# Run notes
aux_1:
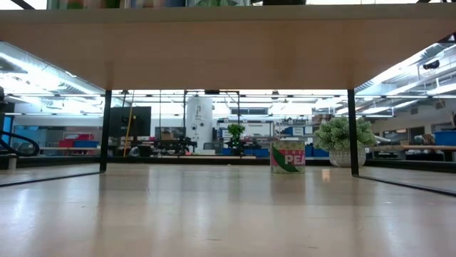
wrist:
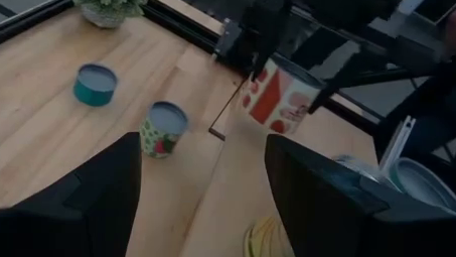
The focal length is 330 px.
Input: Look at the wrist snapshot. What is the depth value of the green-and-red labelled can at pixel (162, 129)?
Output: ~44.9 cm.
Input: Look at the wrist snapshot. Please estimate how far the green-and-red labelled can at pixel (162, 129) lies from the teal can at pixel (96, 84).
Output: ~13.5 cm.
